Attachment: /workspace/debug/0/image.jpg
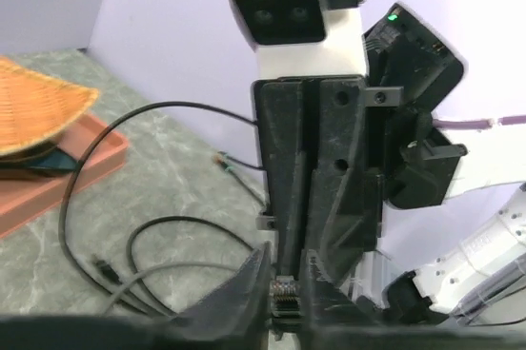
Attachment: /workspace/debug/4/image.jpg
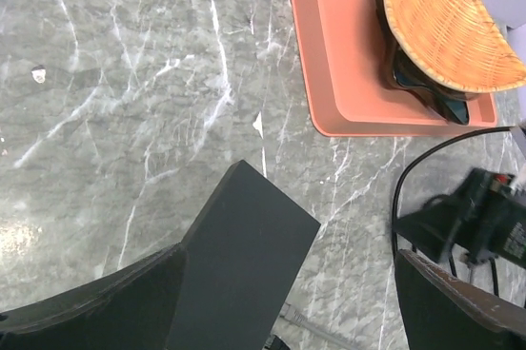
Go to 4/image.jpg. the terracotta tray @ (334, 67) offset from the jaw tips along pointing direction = 277 millimeters
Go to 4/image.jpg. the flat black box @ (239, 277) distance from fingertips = 164 millimeters
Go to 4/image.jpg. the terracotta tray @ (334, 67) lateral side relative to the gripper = right
